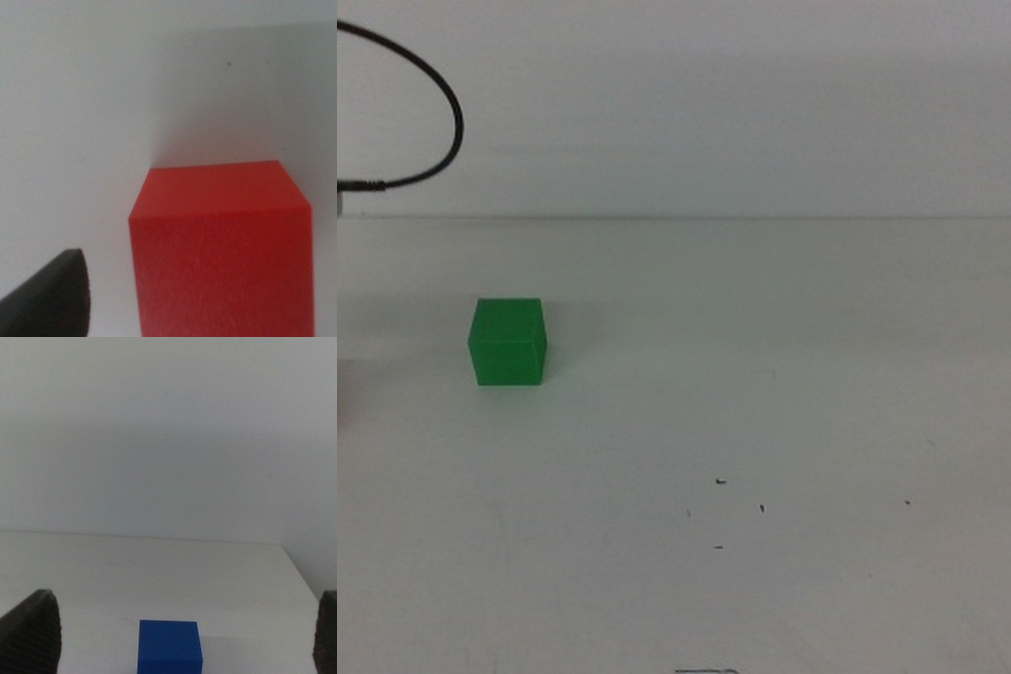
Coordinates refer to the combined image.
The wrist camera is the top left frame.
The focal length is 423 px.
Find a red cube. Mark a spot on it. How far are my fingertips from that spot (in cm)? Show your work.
Where the fingertips would meet: at (221, 278), depth ≈ 11.9 cm
Red cube: at (221, 244), depth ≈ 11.0 cm
Ahead = object depth - fingertip depth = 11.0 - 11.9 = -0.9 cm
Right of the fingertips ≈ 0.0 cm
Down from the fingertips ≈ -1.1 cm
Total distance = √(ahead² + right² + down²) = √((-0.9)² + 0.0² + (-1.1)²) = 1.4 cm
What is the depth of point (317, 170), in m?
0.164
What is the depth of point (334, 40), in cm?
15.3
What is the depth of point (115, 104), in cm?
16.0
